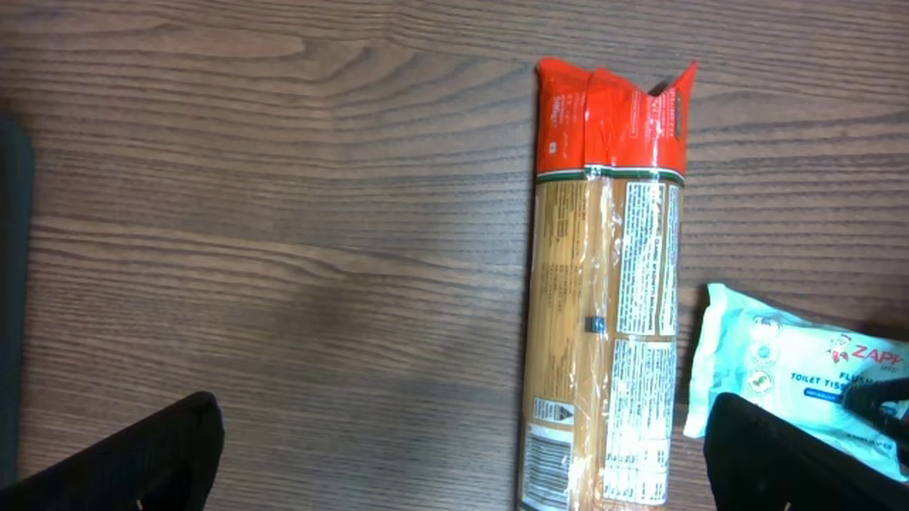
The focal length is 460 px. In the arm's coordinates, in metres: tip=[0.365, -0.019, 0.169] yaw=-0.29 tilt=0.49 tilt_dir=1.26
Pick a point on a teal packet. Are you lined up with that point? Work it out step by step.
Teal packet: at (777, 359)
Spot straight below the gripper: (452, 322)
Gap right in the picture ≈ 0.179 m
Gap up in the picture ≈ -0.016 m
Picture right, in the arm's axes = (cos(yaw), sin(yaw)) = (cos(-0.29), sin(-0.29)) = (0.958, -0.286)
Picture up, in the arm's axes = (-sin(yaw), cos(yaw)) = (0.286, 0.958)
Move = gap right × picture right + gap up × picture up = 0.179 × (0.958, -0.286) + (-0.016) × (0.286, 0.958) = (0.167, -0.067) m
Goal = tip + move = (0.365, -0.019) + (0.167, -0.067) = (0.532, -0.086) m
Length of the move = √(0.167² + (-0.067)²) = 0.180 m
Lined up (within 0.02 m)? 0.180 ≥ 0.02, so no
